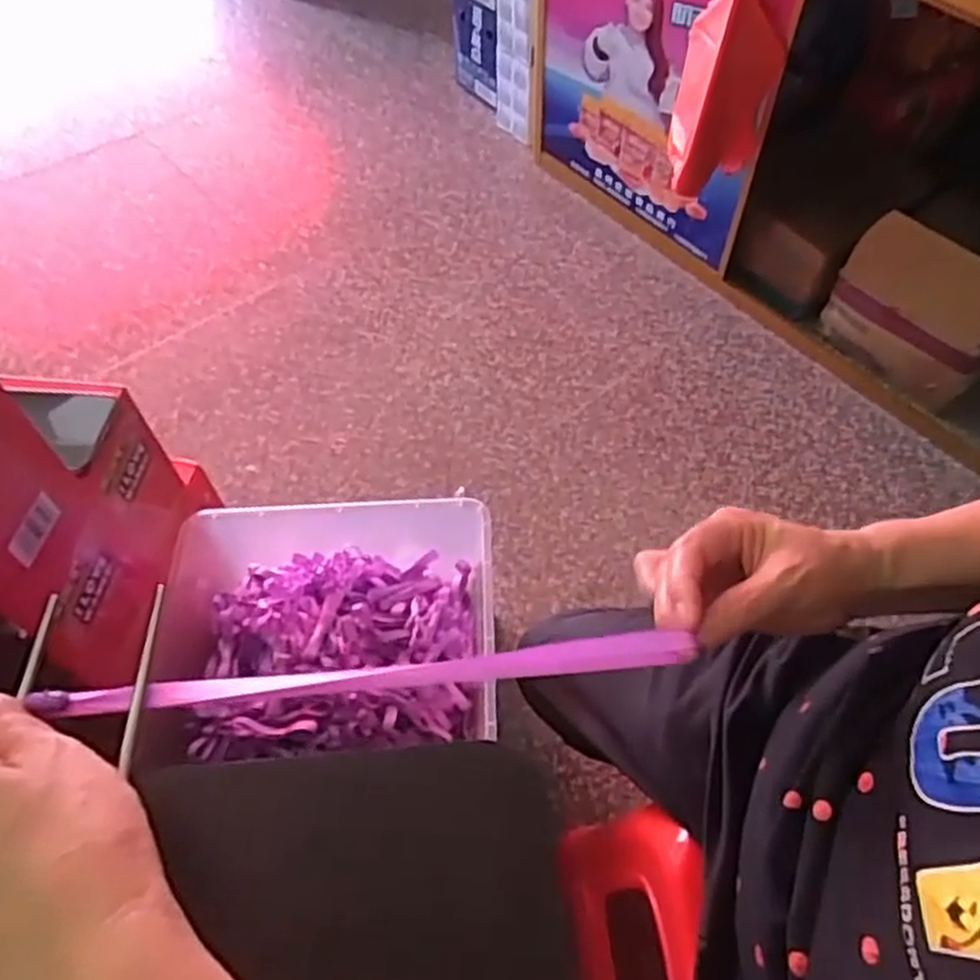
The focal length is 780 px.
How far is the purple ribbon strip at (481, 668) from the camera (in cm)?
34.6
